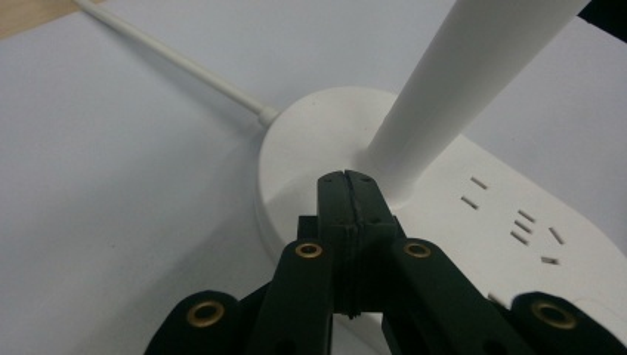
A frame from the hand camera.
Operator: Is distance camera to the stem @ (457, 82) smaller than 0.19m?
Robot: yes
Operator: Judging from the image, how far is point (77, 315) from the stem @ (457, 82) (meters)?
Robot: 0.146m or so.
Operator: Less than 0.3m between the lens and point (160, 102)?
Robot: yes
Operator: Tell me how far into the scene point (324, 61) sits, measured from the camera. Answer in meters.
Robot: The camera is 0.204m from point (324, 61).
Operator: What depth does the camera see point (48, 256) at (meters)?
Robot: 0.123m, roughly.
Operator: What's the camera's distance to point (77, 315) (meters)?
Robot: The camera is 0.115m from point (77, 315).
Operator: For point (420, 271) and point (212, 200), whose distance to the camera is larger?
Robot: Point (212, 200).
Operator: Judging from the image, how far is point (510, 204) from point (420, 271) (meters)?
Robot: Looks like 0.098m.
